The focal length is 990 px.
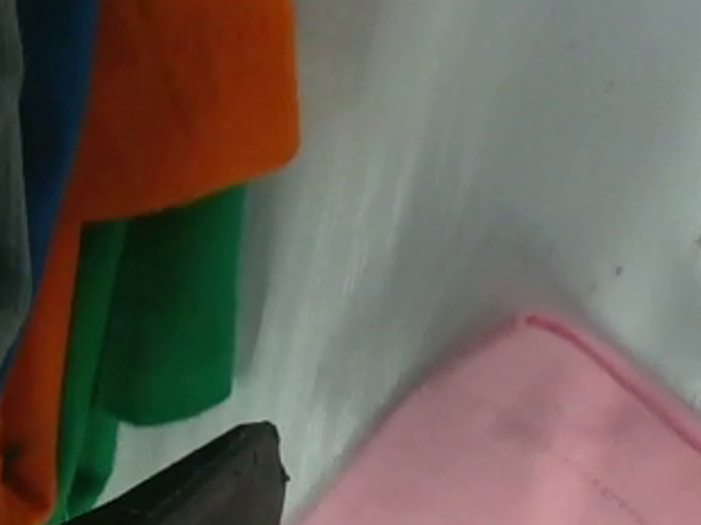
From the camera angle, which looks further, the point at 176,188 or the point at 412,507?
the point at 412,507

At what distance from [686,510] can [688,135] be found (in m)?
0.066

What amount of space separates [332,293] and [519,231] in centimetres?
3.2

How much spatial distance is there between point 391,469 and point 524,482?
0.076ft

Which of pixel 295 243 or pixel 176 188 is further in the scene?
pixel 295 243

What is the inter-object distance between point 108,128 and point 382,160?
0.136 ft

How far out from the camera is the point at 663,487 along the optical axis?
0.537ft

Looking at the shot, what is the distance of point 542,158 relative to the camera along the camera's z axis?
0.495ft

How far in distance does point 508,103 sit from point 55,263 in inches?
2.68

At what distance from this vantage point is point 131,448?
0.175 m

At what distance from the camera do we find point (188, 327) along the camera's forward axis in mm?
155

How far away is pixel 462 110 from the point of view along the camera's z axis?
0.495 feet

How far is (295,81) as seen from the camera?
0.454 feet

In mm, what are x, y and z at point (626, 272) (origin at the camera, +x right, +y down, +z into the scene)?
(44, 2, 154)

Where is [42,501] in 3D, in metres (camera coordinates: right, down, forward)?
(-0.045, 0.035, 0.152)

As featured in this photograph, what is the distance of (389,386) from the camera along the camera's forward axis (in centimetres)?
16.5

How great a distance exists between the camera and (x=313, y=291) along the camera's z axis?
162 millimetres

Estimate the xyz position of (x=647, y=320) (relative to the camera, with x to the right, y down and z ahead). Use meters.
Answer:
(0.048, 0.009, 0.156)

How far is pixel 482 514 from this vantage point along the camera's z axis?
0.557 ft

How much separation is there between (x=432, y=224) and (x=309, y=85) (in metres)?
0.028

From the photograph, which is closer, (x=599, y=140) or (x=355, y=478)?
(x=599, y=140)
